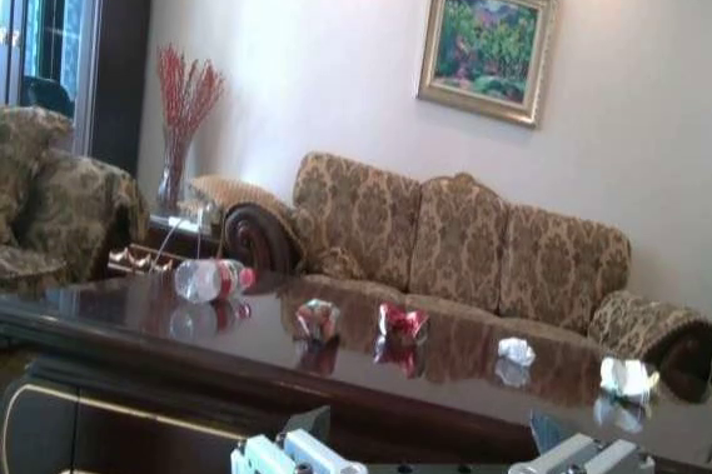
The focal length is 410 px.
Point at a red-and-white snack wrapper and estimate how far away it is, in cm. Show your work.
Pixel: (318, 317)
Endpoints: (295, 315), (337, 325)
Apparent size = sqrt((337 - 295)^2 + (325 - 315)^2) = 43 px
True size: about 7.3 cm
Distance from the camera = focal length * true size / apparent size = 410 * 7.3 / 43 = 69.6 cm
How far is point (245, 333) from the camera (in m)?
0.687
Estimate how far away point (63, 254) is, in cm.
121.7
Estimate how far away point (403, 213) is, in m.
2.384
